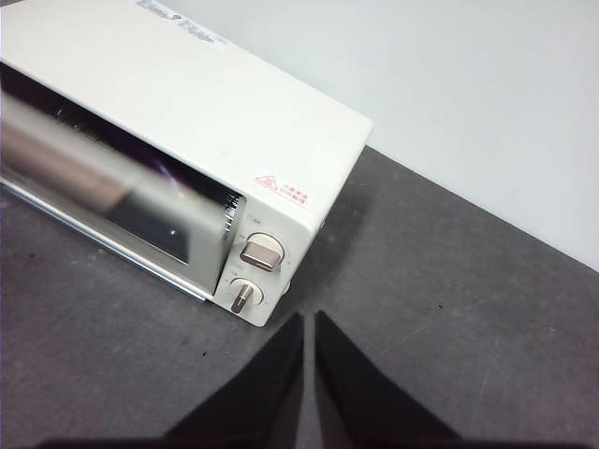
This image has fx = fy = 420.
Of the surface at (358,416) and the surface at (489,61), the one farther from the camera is the surface at (489,61).
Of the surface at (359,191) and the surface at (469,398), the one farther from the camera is the surface at (359,191).
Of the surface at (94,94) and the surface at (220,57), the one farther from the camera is the surface at (220,57).
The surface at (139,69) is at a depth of 16 inches.
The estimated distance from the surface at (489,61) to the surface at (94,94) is 23 inches.
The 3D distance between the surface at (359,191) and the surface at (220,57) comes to 14 inches.
